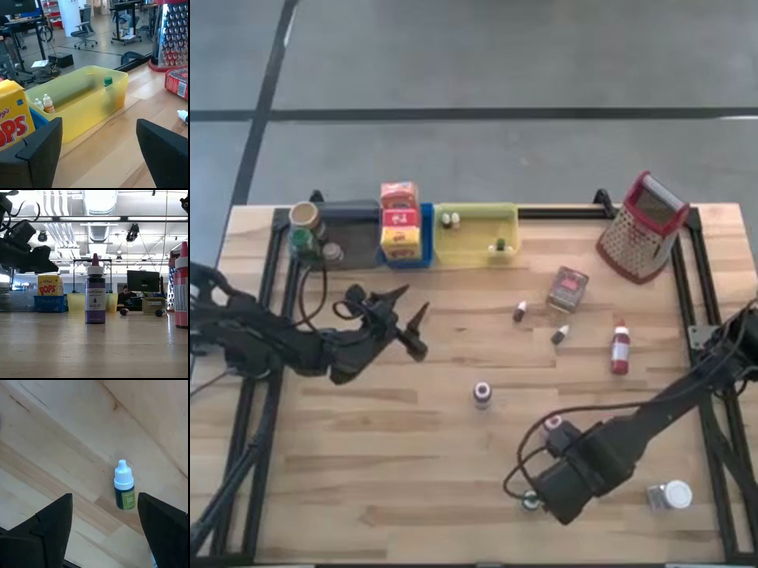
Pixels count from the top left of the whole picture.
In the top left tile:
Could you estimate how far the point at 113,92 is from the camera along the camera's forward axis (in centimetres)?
31.9

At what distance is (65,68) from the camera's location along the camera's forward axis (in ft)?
10.684

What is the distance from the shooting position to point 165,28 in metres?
0.461

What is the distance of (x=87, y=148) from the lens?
0.266 meters

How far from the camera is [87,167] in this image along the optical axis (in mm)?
233

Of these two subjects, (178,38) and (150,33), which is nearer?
(178,38)

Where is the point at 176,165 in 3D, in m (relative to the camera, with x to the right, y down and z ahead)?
(0.033, 0.029, 0.070)

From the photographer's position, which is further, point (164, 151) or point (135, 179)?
point (135, 179)

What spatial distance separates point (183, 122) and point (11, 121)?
272mm

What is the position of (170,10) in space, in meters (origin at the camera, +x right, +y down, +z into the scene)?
(0.193, -0.213, 0.440)

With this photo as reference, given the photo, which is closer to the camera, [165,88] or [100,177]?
[100,177]

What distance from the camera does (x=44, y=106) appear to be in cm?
33.7

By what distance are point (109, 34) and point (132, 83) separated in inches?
190.92

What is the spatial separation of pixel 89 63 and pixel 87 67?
281.9 cm

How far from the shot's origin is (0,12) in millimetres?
2387

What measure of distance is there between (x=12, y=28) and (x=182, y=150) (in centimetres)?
323.6

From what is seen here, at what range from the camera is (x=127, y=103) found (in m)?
0.370
